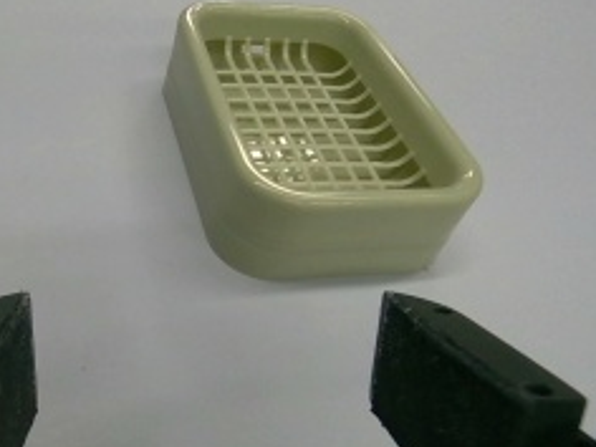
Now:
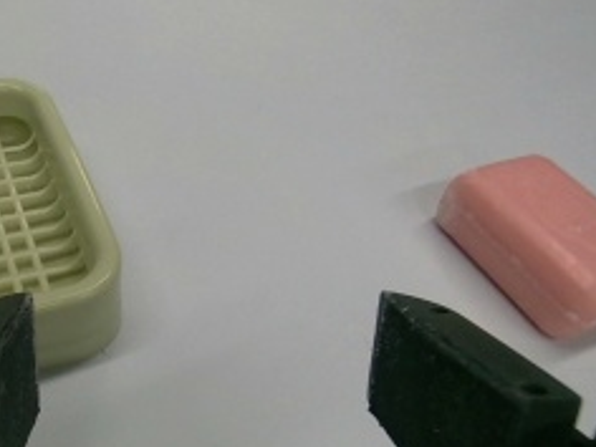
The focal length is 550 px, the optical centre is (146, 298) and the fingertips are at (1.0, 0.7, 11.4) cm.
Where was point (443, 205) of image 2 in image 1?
out of view
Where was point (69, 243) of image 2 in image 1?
[404, 162]
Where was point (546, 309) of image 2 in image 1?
out of view
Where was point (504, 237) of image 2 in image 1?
out of view
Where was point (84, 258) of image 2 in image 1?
[426, 175]
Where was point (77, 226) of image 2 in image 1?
[416, 144]
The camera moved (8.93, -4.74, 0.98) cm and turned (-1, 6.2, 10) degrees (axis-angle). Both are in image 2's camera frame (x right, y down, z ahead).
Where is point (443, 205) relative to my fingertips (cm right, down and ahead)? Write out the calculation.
Match in image 1: out of view, so can't triangulate
Depth ≈ 23.8 cm
Right of the camera = (x − centre x) × depth ÷ focal length = (443 − 146) × 23.8 ÷ 550 = 12.9 cm
Down from the camera = (y − centre y) × depth ÷ focal length = (205 − 298) × 23.8 ÷ 550 = -4.0 cm
From the fingertips = (right, down, depth) − fingertips = (12.9, -4.0, 23.8) − (1.0, 0.7, 11.4) = (11.9, -4.7, 12.4) cm
If I closed now, would that point be between the fingertips? no
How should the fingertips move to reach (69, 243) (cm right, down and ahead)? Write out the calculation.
Match in image 1: (404, 162)
Lens distortion: small
Corrected for the turn = (404, 162) rotated by (1, -6.2, -10) degrees = (309, 121)
Shift in x = 309 − 69 = 240 px
Pixels from centre = 309 − 146 = 163 px
Depth = (focal length × move right − pixels from centre × move ahead) ÷ shift = (550 × 8.93 − 163 × 0.98) ÷ 240 = (4911.5 − 159.74) ÷ 240 = 4751.76 ÷ 240 = 19.8 cm
Right of the camera = (x − centre x) × depth ÷ focal length = (69 − 146) × 19.8 ÷ 550 = -2.8 cm
Down from the camera = (y − centre y) × depth ÷ focal length = (243 − 298) × 19.8 ÷ 550 = -2.0 cm
From the fingertips = (right, down, depth) − fingertips = (-2.8, -2.0, 19.8) − (1.0, 0.7, 11.4) = (-3.8, -2.7, 8.4) cm
If I closed now, would that point be between the fingertips? no
